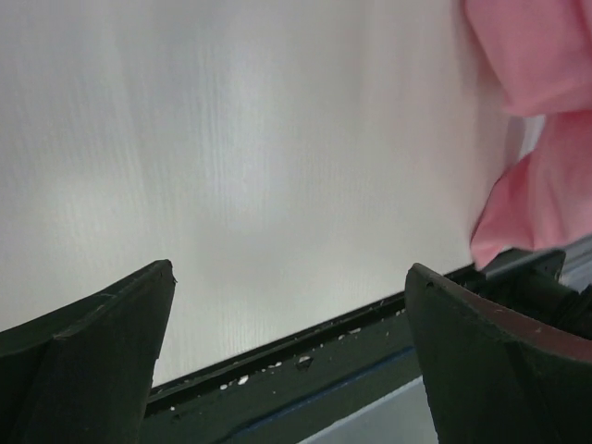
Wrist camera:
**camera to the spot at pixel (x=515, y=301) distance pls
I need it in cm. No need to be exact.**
From the viewpoint of this photo, the spot at pixel (x=515, y=301) is 53 centimetres away.

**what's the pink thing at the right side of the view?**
a piece of pink fabric

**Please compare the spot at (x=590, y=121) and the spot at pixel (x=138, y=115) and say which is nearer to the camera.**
In this photo, of the spot at (x=590, y=121) and the spot at pixel (x=138, y=115), the one closer to the camera is the spot at pixel (x=138, y=115).

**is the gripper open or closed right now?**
open

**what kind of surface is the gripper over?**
It's over a smooth, pale tabletop with a dark edge.

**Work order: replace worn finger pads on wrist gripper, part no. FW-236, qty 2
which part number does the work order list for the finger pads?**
The part number listed is FW-236.

